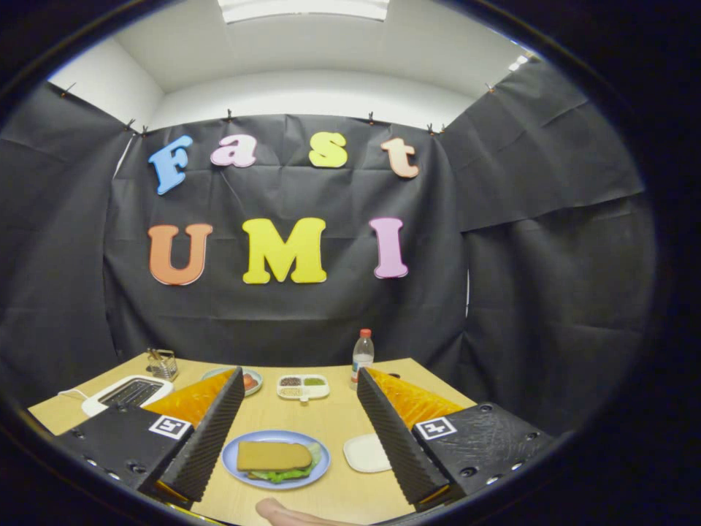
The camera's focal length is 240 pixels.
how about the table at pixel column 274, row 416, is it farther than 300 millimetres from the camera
yes
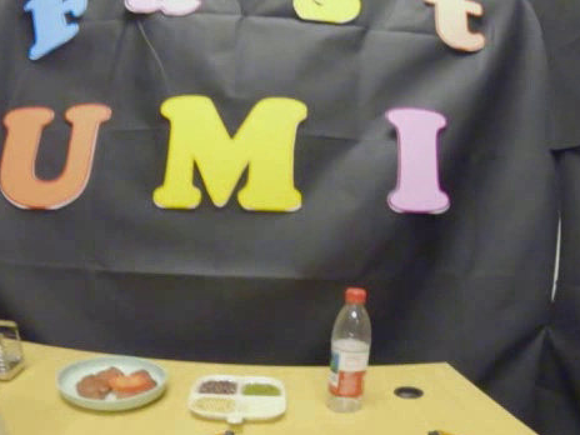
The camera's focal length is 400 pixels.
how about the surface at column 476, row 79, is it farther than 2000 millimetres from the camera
no
